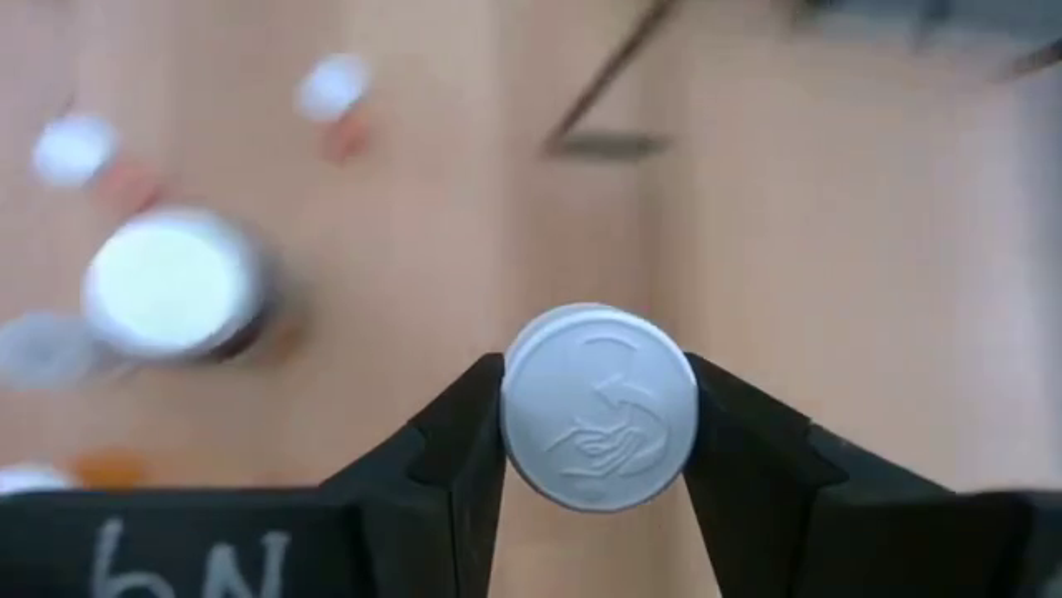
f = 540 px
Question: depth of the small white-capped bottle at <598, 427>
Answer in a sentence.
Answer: The z-distance from the camera to the small white-capped bottle at <598, 427> is 9.2 cm.

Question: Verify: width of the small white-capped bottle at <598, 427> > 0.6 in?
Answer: Yep

